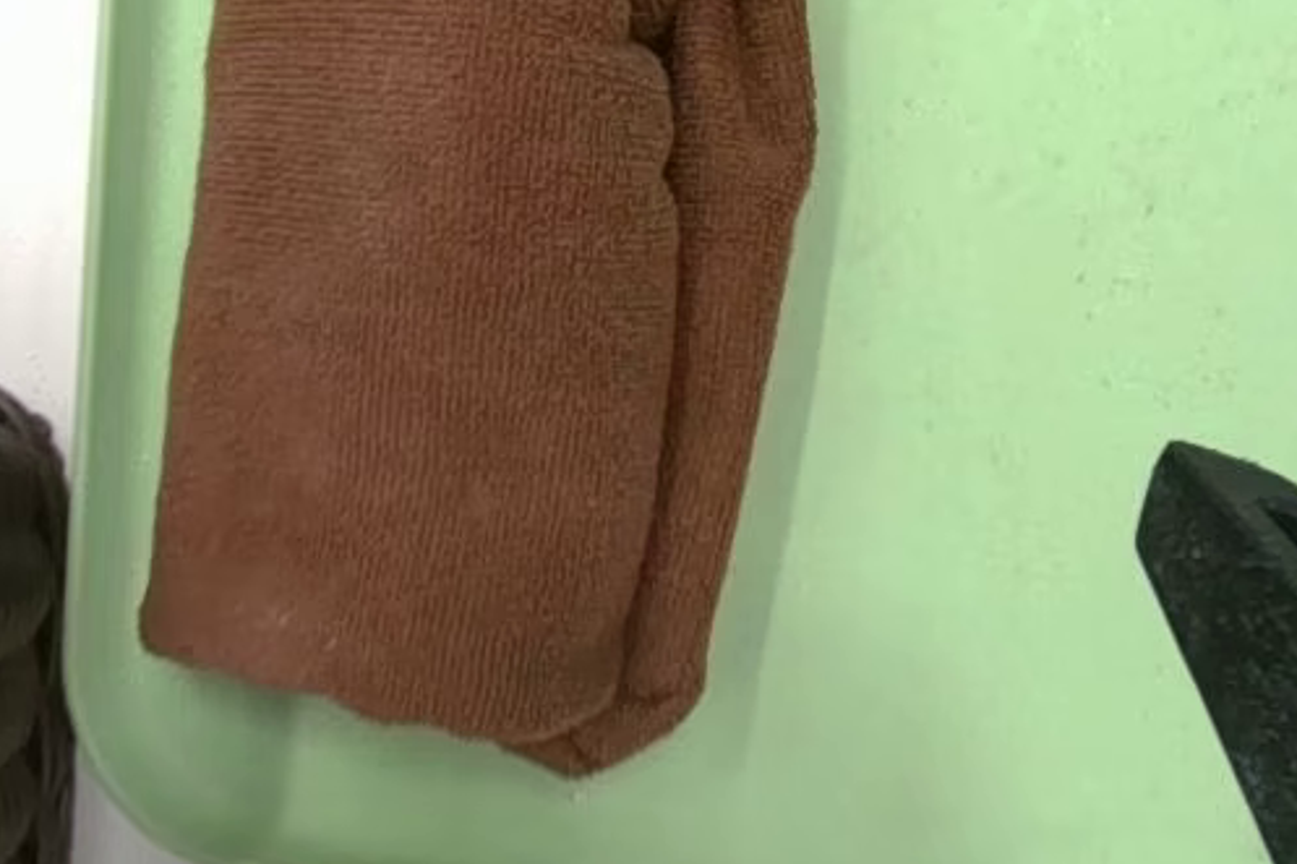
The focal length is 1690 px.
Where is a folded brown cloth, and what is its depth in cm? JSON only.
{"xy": [465, 249], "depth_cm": 21.4}
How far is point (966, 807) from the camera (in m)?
0.25
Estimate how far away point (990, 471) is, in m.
0.24
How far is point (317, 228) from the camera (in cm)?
21.6
